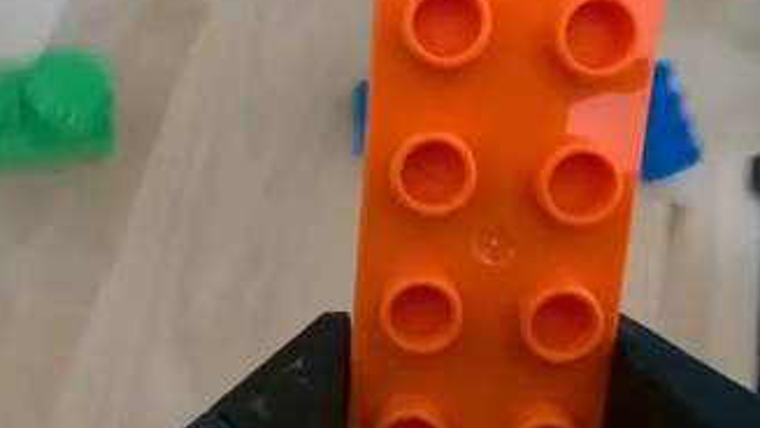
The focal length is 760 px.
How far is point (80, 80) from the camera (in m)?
0.24
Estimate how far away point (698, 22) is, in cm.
49.9
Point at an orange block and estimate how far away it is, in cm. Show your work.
Position in the image: (507, 217)
Opposite edges: (362, 212), (631, 231)
Size in pixels = sqrt((631 - 362)^2 + (231 - 212)^2) = 270 px
Actual size: about 3.2 cm
Depth = focal length * actual size / size in pixels = 760 * 3.2 / 270 = 9.0 cm
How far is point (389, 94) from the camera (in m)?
0.09
